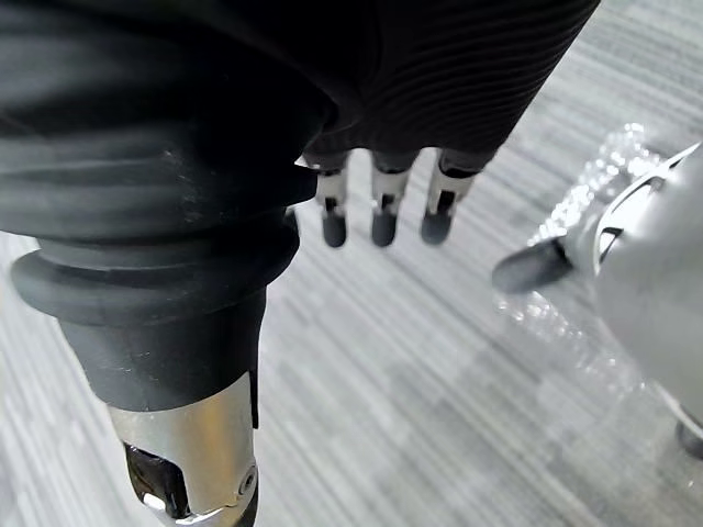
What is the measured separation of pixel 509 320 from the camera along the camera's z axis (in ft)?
1.78

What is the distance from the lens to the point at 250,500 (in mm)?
122

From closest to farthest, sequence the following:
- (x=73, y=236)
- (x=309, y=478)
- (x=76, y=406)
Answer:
(x=73, y=236) → (x=309, y=478) → (x=76, y=406)

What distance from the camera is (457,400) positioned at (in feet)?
1.86

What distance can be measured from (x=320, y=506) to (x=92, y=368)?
0.75 m

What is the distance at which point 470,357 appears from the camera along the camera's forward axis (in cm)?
56.4

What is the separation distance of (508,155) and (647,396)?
1.357 feet

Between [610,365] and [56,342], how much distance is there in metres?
1.50

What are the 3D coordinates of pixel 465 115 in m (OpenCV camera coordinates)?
(0.025, -0.033, 0.068)

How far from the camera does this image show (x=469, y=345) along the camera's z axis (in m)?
0.57

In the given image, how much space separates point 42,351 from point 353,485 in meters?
1.20

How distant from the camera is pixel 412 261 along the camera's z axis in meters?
0.62

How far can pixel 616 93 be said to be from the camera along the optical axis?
505 mm

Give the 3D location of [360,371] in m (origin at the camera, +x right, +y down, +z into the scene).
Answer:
(0.037, 0.182, 0.647)

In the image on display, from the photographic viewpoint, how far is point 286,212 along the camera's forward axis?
0.07 meters

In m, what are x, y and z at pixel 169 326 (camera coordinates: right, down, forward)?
(-0.029, 0.008, 0.056)

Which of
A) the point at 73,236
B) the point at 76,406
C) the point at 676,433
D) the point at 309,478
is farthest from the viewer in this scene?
the point at 76,406

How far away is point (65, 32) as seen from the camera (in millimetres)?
34

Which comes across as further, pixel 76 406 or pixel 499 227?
pixel 76 406

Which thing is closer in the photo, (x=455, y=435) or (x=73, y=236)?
(x=73, y=236)

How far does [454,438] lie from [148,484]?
0.58 m

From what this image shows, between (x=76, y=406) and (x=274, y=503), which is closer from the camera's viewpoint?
(x=274, y=503)

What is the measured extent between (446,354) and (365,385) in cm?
16.8
